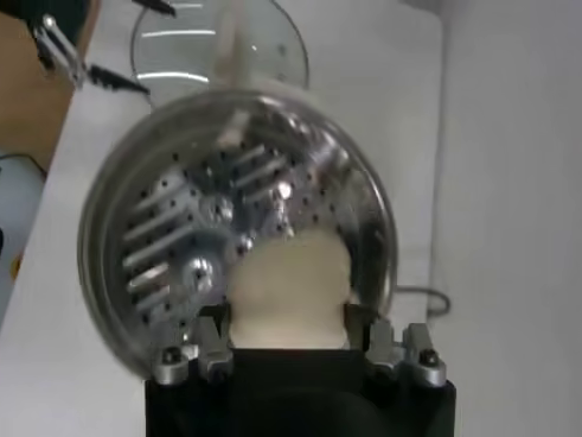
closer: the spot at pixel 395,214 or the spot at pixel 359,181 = the spot at pixel 359,181
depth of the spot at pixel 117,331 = 34.8 cm
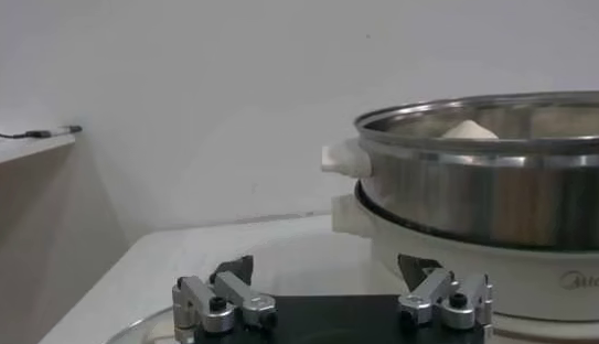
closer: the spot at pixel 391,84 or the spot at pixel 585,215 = the spot at pixel 585,215
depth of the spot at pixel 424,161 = 25.3 cm
